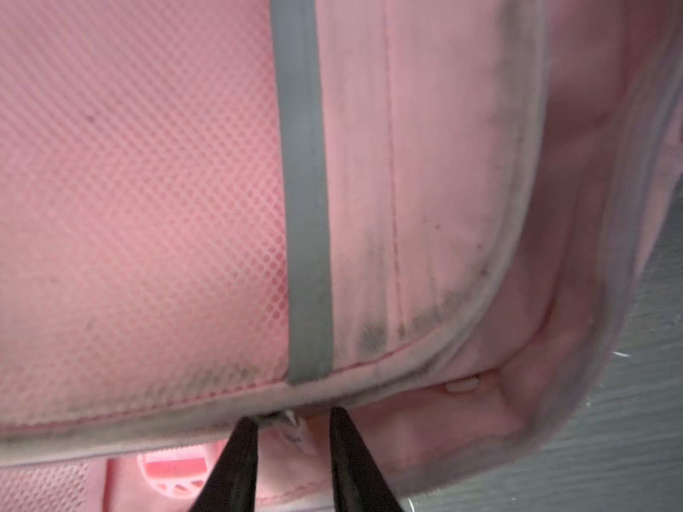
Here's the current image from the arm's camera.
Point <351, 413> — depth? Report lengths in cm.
Close to 10.1 cm.

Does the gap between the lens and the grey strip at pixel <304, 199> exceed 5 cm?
yes

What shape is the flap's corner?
The flap's corner is rounded.

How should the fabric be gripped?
Pinch a fold or edge firmly.

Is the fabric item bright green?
No, the fabric item is pink with grey trim.

